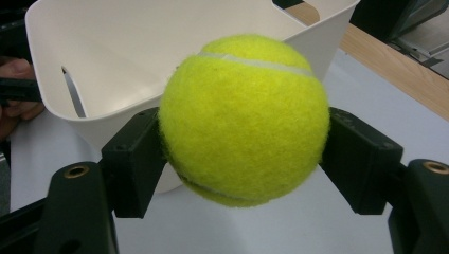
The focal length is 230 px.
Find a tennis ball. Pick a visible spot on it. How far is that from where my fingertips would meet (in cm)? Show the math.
Where the fingertips would meet: at (242, 140), depth ≈ 11.2 cm
Tennis ball: at (244, 110), depth ≈ 7.1 cm
Forward = object depth − fingertip depth = 7.1 − 11.2 = -4.1 cm
Right of the fingertips ≈ -0.3 cm
Down from the fingertips ≈ -1.2 cm
Distance = √(forward² + right² + down²) = √((-4.1)² + (-0.3)² + (-1.2)²) = 4.3 cm
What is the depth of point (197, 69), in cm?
7.8
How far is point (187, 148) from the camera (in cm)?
7.8
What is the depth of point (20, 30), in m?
0.265
